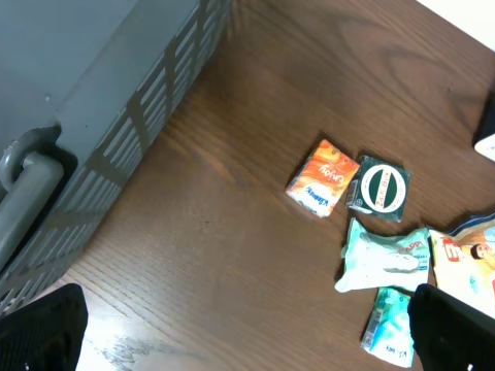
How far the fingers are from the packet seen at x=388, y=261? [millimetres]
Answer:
My estimate: 318mm.
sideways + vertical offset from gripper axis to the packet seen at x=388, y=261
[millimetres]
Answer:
Move the gripper 157mm right and 163mm down.
